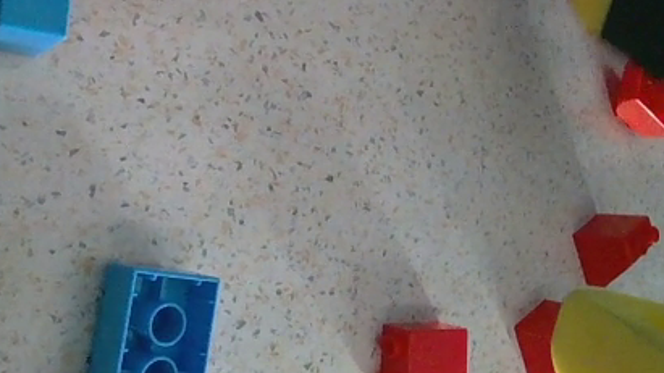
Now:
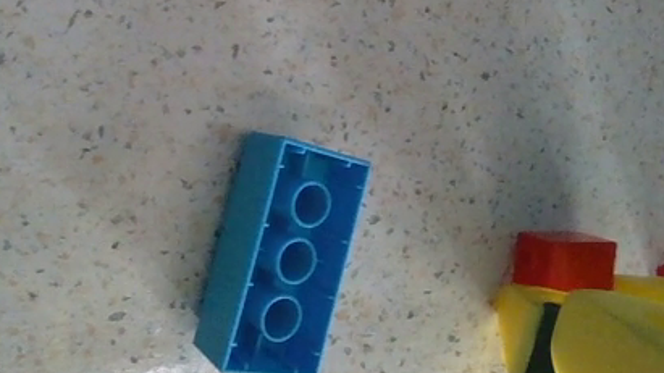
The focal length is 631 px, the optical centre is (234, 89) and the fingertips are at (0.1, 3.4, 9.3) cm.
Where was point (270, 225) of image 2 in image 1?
[130, 349]
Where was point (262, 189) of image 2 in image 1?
[120, 317]
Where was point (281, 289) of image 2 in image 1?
out of view
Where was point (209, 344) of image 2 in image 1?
out of view
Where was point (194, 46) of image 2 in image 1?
[53, 192]
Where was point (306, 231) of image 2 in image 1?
[165, 350]
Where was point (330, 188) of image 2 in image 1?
[184, 306]
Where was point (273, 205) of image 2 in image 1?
[132, 330]
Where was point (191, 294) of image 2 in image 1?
out of view
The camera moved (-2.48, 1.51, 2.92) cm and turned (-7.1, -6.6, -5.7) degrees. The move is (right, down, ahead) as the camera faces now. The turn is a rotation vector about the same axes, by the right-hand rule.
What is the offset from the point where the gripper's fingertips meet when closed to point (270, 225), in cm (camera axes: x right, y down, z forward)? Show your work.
In image 1: (130, 349)
Lens distortion: small
Corrected for the turn = (130, 349) rotated by (7.1, 6.6, 5.7) degrees = (186, 251)
Shift in x = 186 - 270 = -84 px
Pixels from centre = 186 - 234 = -48 px
Depth = (focal length × move right - pixels from centre × move ahead) / shift = (631 × (-2.48) - (-48) × 2.92) / (-84) = (-1564.88 - (-140.16)) / (-84) = -1424.72 / (-84) = 17.0 cm
Right of the camera = (x - centre x) × depth / focal length = (270 - 234) × 17.0 / 631 = 1.0 cm
Down from the camera = (y - centre y) × depth / focal length = (225 - 89) × 17.0 / 631 = 3.7 cm
Offset = (right, down, depth) - fingertips = (1.0, 3.7, 17.0) - (0.1, 3.4, 9.3) = (0.9, 0.3, 7.7) cm
Would the fingertips close on that exact spot? no
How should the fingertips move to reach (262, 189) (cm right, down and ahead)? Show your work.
In image 1: (120, 317)
Lens distortion: small
Corrected for the turn = (120, 317) rotated by (7.1, 6.6, 5.7) degrees = (179, 221)
Shift in x = 179 - 262 = -83 px
Pixels from centre = 179 - 234 = -55 px
Depth = (focal length × move right - pixels from centre × move ahead) / shift = (631 × (-2.48) - (-55) × 2.92) / (-83) = (-1564.88 - (-160.6)) / (-83) = -1404.28 / (-83) = 16.9 cm
Right of the camera = (x - centre x) × depth / focal length = (262 - 234) × 16.9 / 631 = 0.7 cm
Down from the camera = (y - centre y) × depth / focal length = (189 - 89) × 16.9 / 631 = 2.7 cm
Offset = (right, down, depth) - fingertips = (0.7, 2.7, 16.9) - (0.1, 3.4, 9.3) = (0.6, -0.7, 7.6) cm
Would the fingertips close on that exact spot? no
